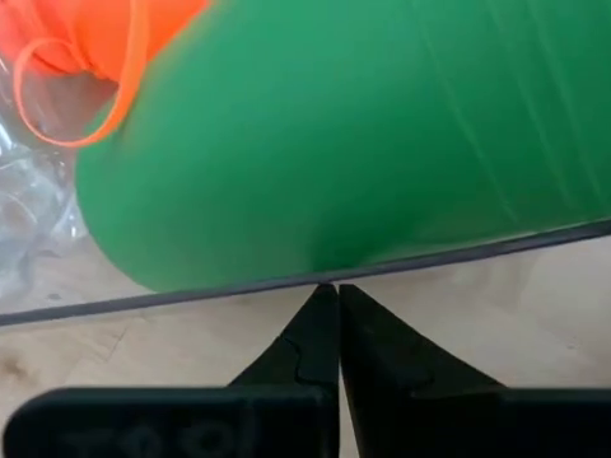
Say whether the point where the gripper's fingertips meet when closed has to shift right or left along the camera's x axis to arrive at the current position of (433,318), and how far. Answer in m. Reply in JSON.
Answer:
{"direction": "right", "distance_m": 0.043}

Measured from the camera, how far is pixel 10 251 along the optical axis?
0.532ft

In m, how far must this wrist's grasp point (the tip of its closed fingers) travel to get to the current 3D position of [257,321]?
0.059

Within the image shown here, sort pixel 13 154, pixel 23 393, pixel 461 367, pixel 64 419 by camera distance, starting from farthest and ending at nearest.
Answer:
pixel 13 154
pixel 23 393
pixel 461 367
pixel 64 419

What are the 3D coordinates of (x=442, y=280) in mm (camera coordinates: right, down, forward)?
(55, 21, 167)

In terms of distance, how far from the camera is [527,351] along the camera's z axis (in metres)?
0.161

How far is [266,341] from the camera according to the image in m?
0.158

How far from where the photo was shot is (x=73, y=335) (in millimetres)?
153

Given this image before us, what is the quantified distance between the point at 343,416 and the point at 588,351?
0.100 meters

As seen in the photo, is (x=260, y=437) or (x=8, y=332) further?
(x=8, y=332)

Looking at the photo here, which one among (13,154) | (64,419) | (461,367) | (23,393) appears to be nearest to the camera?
(64,419)

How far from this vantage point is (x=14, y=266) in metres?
0.161

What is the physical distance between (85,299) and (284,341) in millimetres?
119

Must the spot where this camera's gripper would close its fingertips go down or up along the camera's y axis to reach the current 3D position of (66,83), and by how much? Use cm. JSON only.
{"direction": "up", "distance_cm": 8.4}

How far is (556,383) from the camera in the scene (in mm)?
158

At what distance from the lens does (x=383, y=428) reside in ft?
0.215

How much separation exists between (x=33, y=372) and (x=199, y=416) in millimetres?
155

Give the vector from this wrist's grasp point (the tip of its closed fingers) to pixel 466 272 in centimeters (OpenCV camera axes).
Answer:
(5.8, -0.1, 5.9)

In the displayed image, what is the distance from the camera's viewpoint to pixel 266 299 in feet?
0.526

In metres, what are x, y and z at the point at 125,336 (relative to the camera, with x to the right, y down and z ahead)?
(-0.069, 0.041, 0.155)

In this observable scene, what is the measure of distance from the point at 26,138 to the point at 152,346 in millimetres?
108

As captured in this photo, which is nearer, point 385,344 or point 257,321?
point 385,344

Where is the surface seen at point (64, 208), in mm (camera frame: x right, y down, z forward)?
(-101, -9, 167)

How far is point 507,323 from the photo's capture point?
164 mm

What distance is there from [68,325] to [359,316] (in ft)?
0.409
